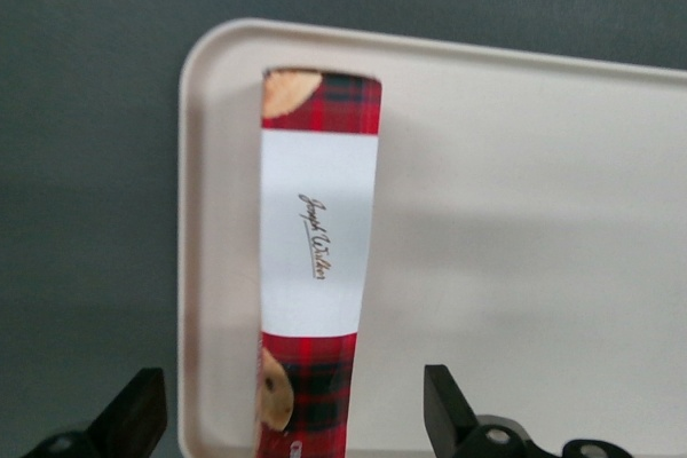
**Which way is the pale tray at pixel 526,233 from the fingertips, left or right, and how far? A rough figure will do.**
Right 5 inches

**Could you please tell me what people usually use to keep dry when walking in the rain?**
An umbrella or raincoat

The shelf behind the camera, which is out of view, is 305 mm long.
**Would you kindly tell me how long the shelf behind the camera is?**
305 mm

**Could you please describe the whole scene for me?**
A long, narrow package with a red tartan pattern and a white band lies on a pale tray with a raised rim. The tray rests on a dark grey surface. Two black gripper fingers are visible near the bottom of the view.

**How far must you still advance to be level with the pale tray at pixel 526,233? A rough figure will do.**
4 inches

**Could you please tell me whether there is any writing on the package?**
Yes, there is writing on the package.

